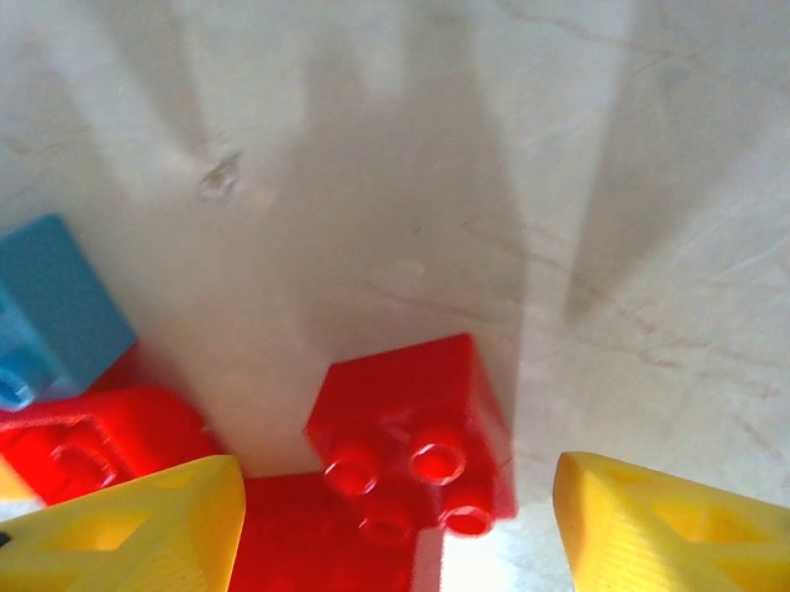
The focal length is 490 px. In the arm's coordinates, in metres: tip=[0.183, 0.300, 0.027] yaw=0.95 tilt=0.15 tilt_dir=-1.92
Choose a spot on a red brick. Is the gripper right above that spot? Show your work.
Red brick: pixel (412, 426)
Spot straight below the gripper: (397, 480)
Error right in the picture ~ 0.003 m
Error up in the picture ~ 0.017 m
Picture right, in the arm's axes = (cos(yaw), sin(yaw)) = (cos(0.95), sin(0.95)) = (0.582, 0.813)
Picture up, in the arm's axes = (-sin(yaw), cos(yaw)) = (-0.813, 0.582)
Move = error right * picture right + error up * picture up = 0.003 * (0.582, 0.813) + 0.017 * (-0.813, 0.582) = (-0.012, 0.012) m
New position = tip + move = (0.183, 0.300) + (-0.012, 0.012) = (0.171, 0.312) m
Length of the move = sqrt((-0.012)**2 + 0.012**2) = 0.017 m
Lined up (within 0.02 m)? 0.017 < 0.02, so yes
